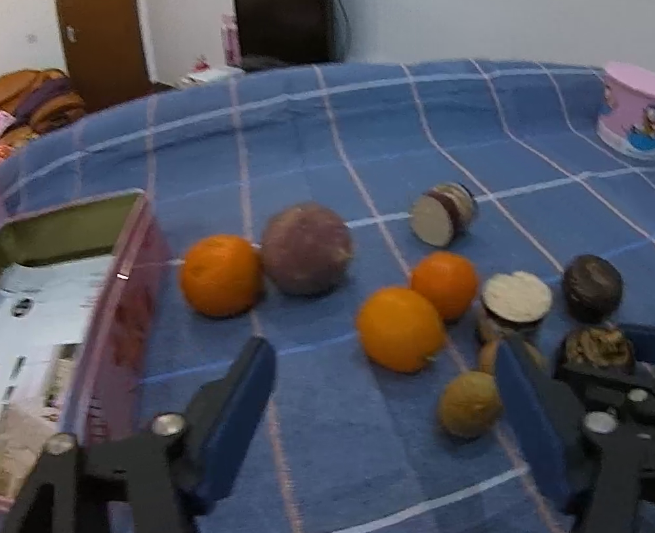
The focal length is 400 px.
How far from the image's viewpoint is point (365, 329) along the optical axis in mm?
169

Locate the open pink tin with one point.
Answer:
[35, 324]

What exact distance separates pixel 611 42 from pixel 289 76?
95.0 cm

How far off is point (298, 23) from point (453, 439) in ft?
5.669

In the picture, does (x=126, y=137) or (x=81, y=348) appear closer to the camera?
(x=81, y=348)

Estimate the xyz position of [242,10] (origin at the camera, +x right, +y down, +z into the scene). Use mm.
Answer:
(-473, -1264, 1699)

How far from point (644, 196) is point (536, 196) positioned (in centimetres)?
11.0

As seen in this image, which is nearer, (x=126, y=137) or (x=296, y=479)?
(x=296, y=479)

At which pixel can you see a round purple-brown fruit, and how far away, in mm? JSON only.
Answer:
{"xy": [307, 250], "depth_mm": 194}

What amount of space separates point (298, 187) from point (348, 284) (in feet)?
0.388

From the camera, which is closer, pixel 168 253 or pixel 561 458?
pixel 561 458

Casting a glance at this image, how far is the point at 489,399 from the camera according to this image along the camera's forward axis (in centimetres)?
13.5

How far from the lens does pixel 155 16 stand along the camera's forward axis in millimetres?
3079

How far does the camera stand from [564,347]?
153 millimetres

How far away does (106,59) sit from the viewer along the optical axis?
321.9cm

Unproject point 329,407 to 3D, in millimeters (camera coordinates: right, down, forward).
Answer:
(0, 60, 164)

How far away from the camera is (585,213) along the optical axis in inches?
9.75

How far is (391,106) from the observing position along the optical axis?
0.363 metres

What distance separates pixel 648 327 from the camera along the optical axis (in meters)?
0.139
